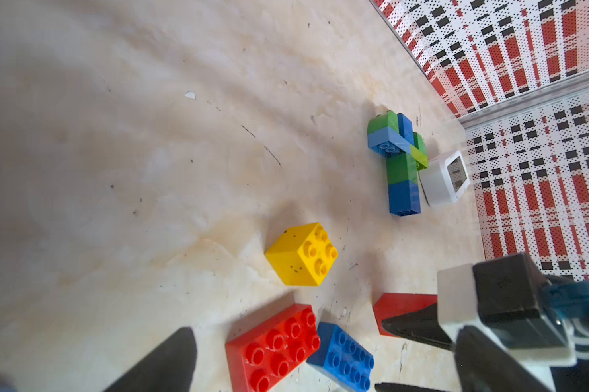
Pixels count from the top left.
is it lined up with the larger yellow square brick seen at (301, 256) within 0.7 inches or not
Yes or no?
no
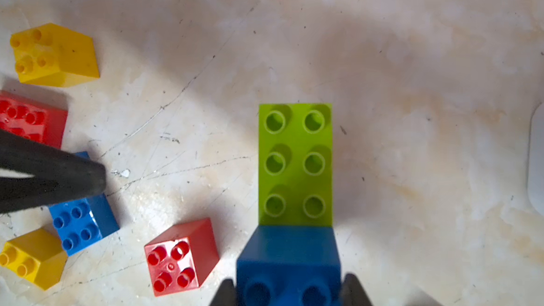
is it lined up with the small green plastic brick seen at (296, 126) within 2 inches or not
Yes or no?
yes
